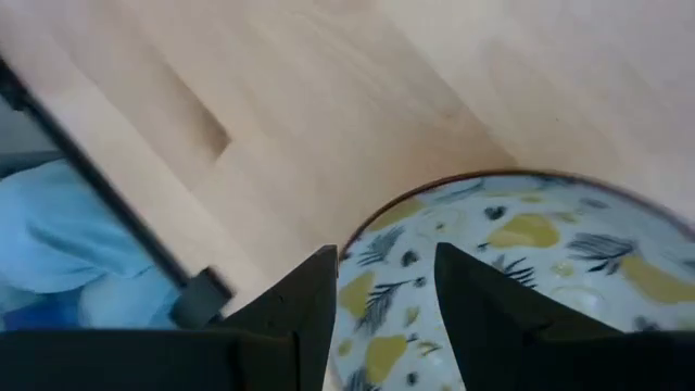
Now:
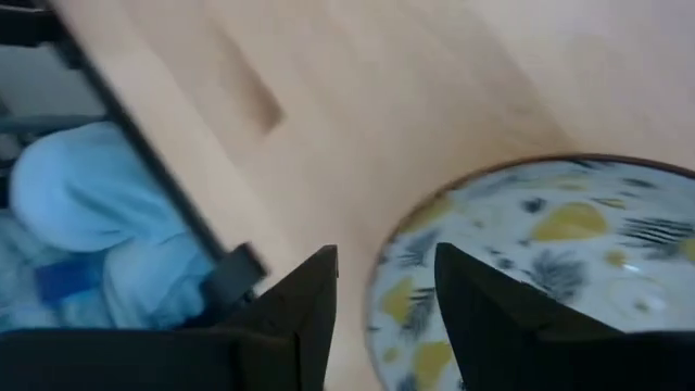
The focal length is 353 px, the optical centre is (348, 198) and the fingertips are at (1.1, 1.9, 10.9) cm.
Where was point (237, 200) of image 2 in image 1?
[196, 225]
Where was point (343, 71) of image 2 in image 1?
[280, 90]
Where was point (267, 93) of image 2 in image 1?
[213, 119]
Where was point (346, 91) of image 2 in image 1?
[286, 110]
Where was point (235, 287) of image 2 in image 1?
[203, 312]
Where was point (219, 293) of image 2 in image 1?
[190, 319]
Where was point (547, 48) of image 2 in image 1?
[463, 57]
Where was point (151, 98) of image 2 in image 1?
[101, 132]
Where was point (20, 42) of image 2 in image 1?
out of view
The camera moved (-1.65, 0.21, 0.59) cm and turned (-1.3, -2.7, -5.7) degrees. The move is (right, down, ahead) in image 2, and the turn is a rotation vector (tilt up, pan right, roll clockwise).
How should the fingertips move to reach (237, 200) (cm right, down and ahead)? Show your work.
Match in image 1: (196, 225)
Lens distortion: small
Corrected for the turn = (196, 225) rotated by (1.3, 2.7, 5.7) degrees = (214, 202)
Shift in x = 214 - 237 = -23 px
Pixels from centre = 214 - 348 = -134 px
Depth = (focal length * move right - pixels from centre * move ahead) / shift = (353 * (-1.65) - (-134) * 0.59) / (-23) = (-582.45 - (-79.06)) / (-23) = -503.39 / (-23) = 21.9 cm
Right of the camera = (x - centre x) * depth / focal length = (237 - 348) * 21.9 / 353 = -6.9 cm
Down from the camera = (y - centre y) * depth / focal length = (200 - 198) * 21.9 / 353 = 0.1 cm
From the fingertips = (right, down, depth) - fingertips = (-6.9, 0.1, 21.9) - (1.1, 1.9, 10.9) = (-8.0, -1.8, 11.0) cm
Between the fingers? no
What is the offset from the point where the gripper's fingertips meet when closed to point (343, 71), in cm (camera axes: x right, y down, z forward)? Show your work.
Match in image 1: (280, 90)
Lens distortion: small
Corrected for the turn = (280, 90) rotated by (1.3, 2.7, 5.7) degrees = (308, 77)
Shift in x = 308 - 343 = -35 px
Pixels from centre = 308 - 348 = -40 px
Depth = (focal length * move right - pixels from centre * move ahead) / shift = (353 * (-1.65) - (-40) * 0.59) / (-35) = (-582.45 - (-23.6)) / (-35) = -558.85 / (-35) = 16.0 cm
Right of the camera = (x - centre x) * depth / focal length = (343 - 348) * 16.0 / 353 = -0.2 cm
Down from the camera = (y - centre y) * depth / focal length = (71 - 198) * 16.0 / 353 = -5.8 cm
From the fingertips = (right, down, depth) - fingertips = (-0.2, -5.8, 16.0) - (1.1, 1.9, 10.9) = (-1.3, -7.7, 5.1) cm
Between the fingers? no
